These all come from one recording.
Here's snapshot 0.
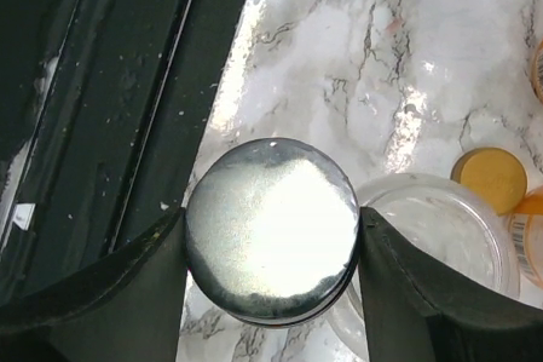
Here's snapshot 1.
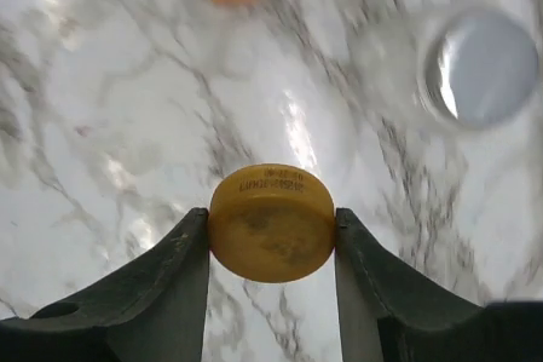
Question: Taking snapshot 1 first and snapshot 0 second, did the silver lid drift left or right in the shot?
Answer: Left.

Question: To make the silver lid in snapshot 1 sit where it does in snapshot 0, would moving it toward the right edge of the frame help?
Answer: No.

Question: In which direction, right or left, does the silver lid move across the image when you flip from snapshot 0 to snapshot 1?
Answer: Right.

